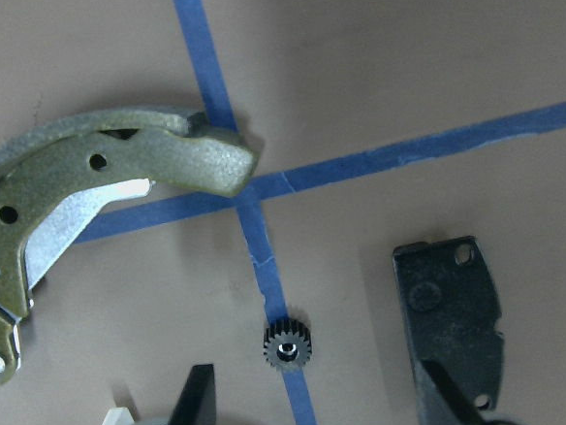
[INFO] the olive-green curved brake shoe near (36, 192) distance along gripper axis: 0.3 inches
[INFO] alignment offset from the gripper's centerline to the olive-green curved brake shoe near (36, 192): Left: 3.9 inches, then up: 2.6 inches
